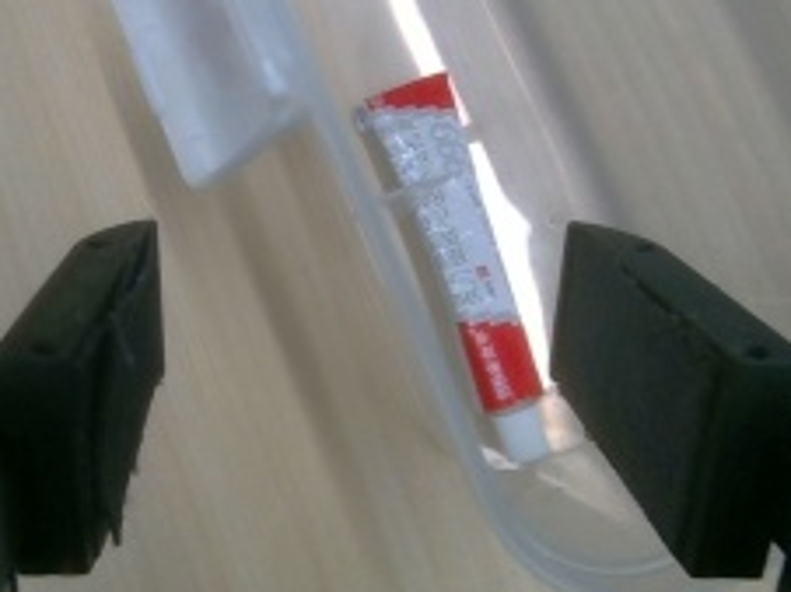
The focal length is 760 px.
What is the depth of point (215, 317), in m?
0.262
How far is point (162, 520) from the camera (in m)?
0.255
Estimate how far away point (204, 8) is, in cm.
20.2
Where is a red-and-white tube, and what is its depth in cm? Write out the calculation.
Pixel: (411, 113)
Edge pixels: (400, 89), (545, 431)
Apparent size = sqrt((545 - 400)^2 + (431 - 89)^2) = 371 px
Physical size: about 12.3 cm
Depth = focal length * physical size / apparent size = 760 * 12.3 / 371 = 25.2 cm
